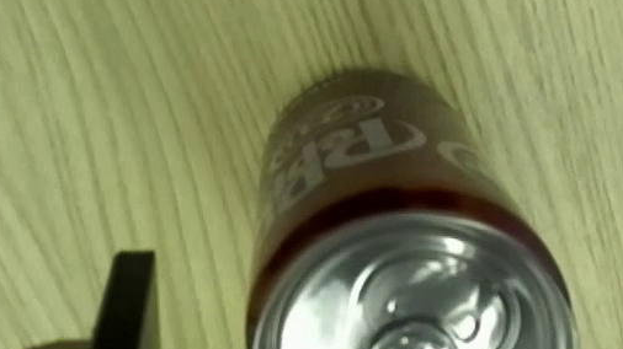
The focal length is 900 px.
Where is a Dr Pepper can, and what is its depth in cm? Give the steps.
Pixel: (410, 311)
Edge pixels: (251, 290), (551, 259)
Size in the image = √((551 - 251)² + (290 - 259)²) = 302 px
Physical size ≈ 5.0 cm
Depth = focal length · physical size / size in the image = 900 · 5.0 / 302 = 14.9 cm
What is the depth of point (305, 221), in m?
0.154
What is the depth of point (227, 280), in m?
0.262
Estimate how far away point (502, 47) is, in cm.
23.6
